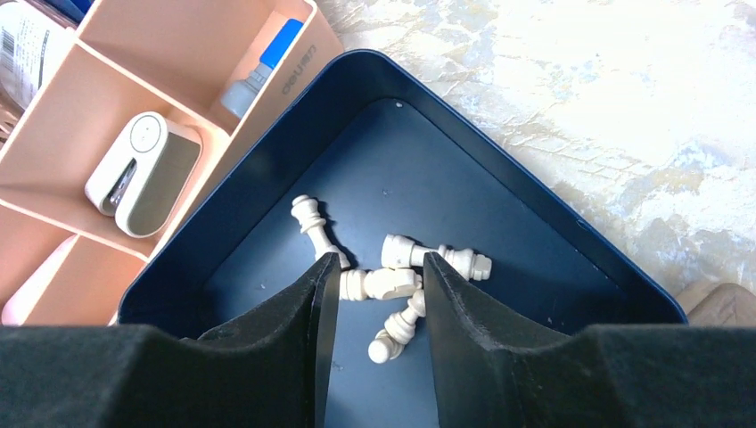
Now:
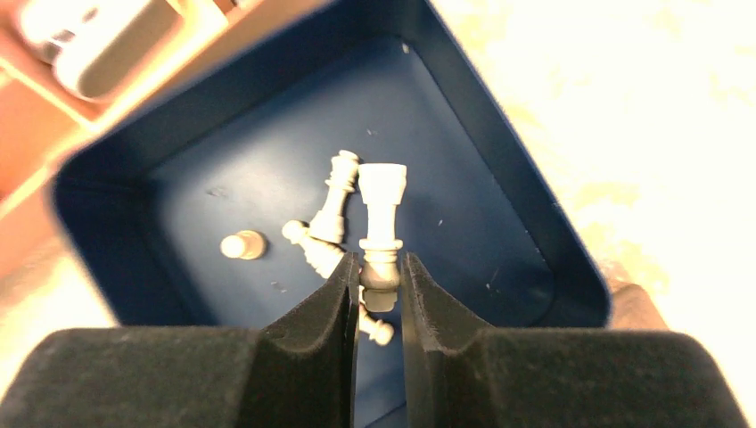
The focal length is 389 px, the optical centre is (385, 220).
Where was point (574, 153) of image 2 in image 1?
[607, 152]
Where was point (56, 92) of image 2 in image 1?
[116, 238]
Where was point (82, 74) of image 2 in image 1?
[128, 217]
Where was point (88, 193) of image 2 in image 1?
[155, 316]
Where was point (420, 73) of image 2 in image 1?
[419, 123]
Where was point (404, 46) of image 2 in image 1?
[397, 104]
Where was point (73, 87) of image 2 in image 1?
[126, 230]
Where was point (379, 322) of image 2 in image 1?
hidden
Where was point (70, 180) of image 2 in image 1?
[141, 308]
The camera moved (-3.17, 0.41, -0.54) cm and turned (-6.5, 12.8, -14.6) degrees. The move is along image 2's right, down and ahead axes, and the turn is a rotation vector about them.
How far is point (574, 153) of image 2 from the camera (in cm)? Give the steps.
In image 1: (607, 152)
Lens distortion: small
Corrected for the turn = (607, 152) rotated by (6.5, -12.8, 14.6) degrees = (521, 158)
Shift in x = 521 - 574 = -53 px
Pixels from centre = 521 - 385 = 136 px
Depth = (focal length * move right - pixels from centre * move ahead) / shift = (389 * (-3.17) - 136 * (-0.54)) / (-53) = (-1233.13 - (-73.44)) / (-53) = -1159.69 / (-53) = 21.9 cm
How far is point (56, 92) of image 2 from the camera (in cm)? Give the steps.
In image 1: (116, 238)
Lens distortion: small
Corrected for the turn = (116, 238) rotated by (6.5, -12.8, 14.6) degrees = (-31, 96)
Shift in x = -31 - 56 = -87 px
Pixels from centre = -31 - 385 = -416 px
Depth = (focal length * move right - pixels from centre * move ahead) / shift = (389 * (-3.17) - (-416) * (-0.54)) / (-87) = (-1233.13 - 224.64) / (-87) = -1457.77 / (-87) = 16.8 cm
